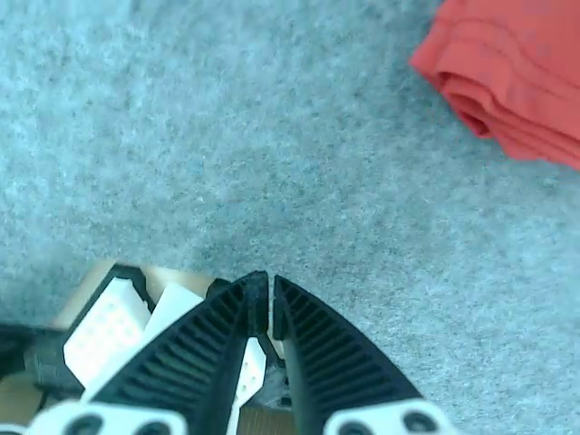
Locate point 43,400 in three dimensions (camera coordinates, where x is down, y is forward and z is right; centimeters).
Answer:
(11.6, 26.0, -16.3)

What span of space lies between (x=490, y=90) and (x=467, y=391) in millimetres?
196

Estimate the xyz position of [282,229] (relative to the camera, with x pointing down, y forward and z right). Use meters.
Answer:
(0.006, 0.208, -0.008)

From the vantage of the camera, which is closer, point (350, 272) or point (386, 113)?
point (386, 113)

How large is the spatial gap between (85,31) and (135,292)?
0.13 meters

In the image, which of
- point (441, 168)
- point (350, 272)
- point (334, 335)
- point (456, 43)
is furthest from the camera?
point (350, 272)

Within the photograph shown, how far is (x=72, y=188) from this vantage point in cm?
20.0

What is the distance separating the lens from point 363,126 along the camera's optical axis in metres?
0.18

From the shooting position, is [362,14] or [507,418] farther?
[507,418]

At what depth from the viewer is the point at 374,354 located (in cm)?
9.6

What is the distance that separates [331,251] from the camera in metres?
0.21

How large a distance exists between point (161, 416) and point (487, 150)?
0.17 metres

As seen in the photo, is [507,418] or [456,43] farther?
[507,418]

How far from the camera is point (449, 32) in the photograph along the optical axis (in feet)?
0.49

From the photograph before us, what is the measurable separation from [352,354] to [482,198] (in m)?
0.14

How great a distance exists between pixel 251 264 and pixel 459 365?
5.54 inches

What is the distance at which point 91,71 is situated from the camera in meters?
0.18

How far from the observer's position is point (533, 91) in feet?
0.49

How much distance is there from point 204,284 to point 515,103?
167 mm

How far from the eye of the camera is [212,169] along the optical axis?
0.19m

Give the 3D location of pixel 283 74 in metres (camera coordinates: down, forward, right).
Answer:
(-0.061, 0.176, -0.007)

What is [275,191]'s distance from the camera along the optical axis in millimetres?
199

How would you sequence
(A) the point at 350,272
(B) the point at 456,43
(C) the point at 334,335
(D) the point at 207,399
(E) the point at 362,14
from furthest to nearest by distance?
(A) the point at 350,272
(E) the point at 362,14
(B) the point at 456,43
(C) the point at 334,335
(D) the point at 207,399
